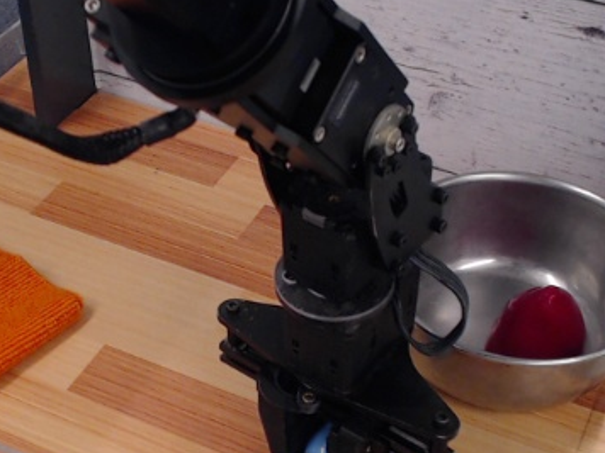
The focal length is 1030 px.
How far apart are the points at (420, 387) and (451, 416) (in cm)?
1.6
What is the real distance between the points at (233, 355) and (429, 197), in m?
0.12
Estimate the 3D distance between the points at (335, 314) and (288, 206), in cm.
3.9
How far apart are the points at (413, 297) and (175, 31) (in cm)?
18.9
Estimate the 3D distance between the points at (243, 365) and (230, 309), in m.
0.03
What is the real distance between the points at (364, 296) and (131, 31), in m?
0.14
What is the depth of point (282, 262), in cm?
34.0
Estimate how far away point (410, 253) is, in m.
0.33
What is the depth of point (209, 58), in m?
0.21
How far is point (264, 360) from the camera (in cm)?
40.0
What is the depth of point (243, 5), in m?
0.21
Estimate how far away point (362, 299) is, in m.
0.33
